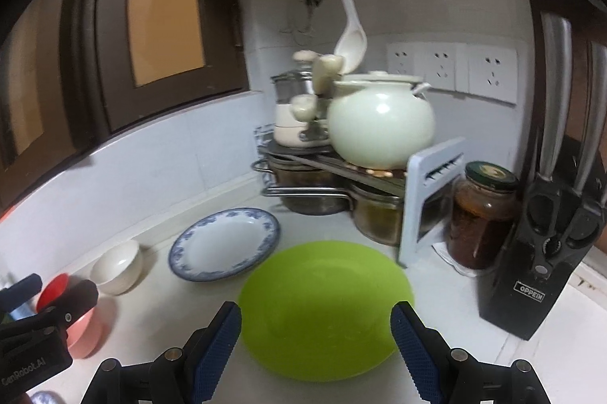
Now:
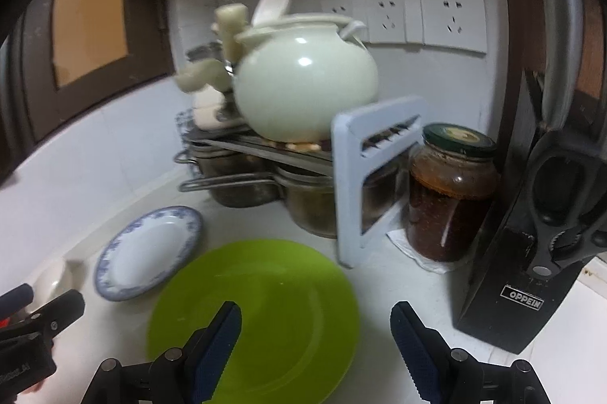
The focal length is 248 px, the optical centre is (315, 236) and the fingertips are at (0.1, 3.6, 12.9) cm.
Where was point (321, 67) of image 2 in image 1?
[398, 115]
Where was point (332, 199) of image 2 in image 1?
[400, 215]
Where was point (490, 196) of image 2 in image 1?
[511, 219]
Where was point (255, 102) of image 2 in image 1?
[345, 135]
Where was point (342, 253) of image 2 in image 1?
[402, 255]
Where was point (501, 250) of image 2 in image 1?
[514, 255]
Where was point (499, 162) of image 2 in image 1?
[520, 193]
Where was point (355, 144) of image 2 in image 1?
[422, 177]
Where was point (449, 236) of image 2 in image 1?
[479, 248]
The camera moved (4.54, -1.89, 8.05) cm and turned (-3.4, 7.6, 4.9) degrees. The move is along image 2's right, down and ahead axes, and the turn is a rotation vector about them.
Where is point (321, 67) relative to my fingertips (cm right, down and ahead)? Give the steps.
In image 1: (398, 115)
Lens distortion: too large to triangulate
Depth: about 16.7 cm
Right of the camera: about 0.5 cm
Down from the camera: about -13.8 cm
From the fingertips = (right, down, depth) - fingertips = (0.5, -13.8, 16.7) - (0.1, 3.6, 12.9) = (0.4, -17.4, 3.8) cm
Between the fingers? no
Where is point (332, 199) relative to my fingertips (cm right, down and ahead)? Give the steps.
In image 1: (400, 215)
Lens distortion: too large to triangulate
Depth: about 27.3 cm
Right of the camera = (x - centre x) * depth / focal length = (332 - 315) * 27.3 / 248 = 1.9 cm
Down from the camera = (y - centre y) * depth / focal length = (199 - 236) * 27.3 / 248 = -4.1 cm
From the fingertips = (right, down, depth) - fingertips = (1.9, -4.1, 27.3) - (0.1, 3.6, 12.9) = (1.8, -7.7, 14.4) cm
Between the fingers? no
